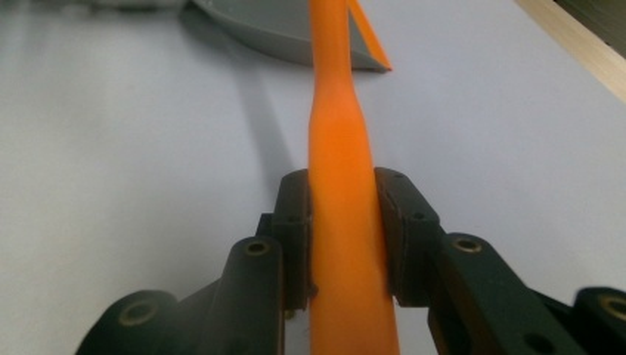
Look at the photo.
| deeper of pixel (524,73) and pixel (396,219) | pixel (524,73) |
| pixel of the handle | (340,111) |
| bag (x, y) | not in this picture |
